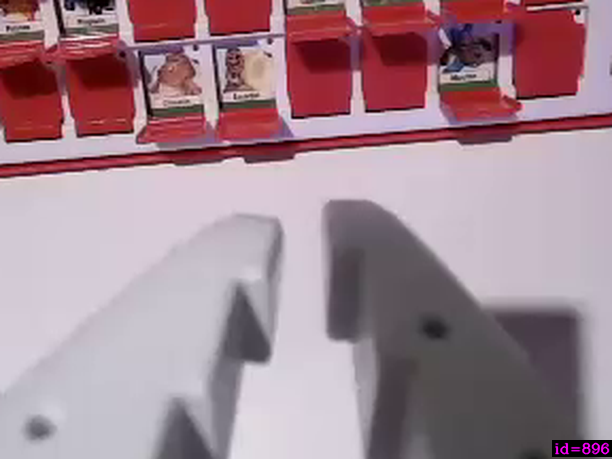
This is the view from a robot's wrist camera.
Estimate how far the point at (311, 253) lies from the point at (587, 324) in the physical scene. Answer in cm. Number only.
11.0
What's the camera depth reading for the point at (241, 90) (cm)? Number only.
31.0
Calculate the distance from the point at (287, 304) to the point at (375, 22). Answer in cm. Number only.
12.2
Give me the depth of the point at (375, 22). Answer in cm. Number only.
29.6
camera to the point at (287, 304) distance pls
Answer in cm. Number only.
30.9
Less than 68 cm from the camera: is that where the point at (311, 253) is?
Yep.
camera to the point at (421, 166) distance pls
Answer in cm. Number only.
32.6
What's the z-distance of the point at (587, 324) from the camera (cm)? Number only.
30.6
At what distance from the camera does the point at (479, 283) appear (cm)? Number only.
31.2
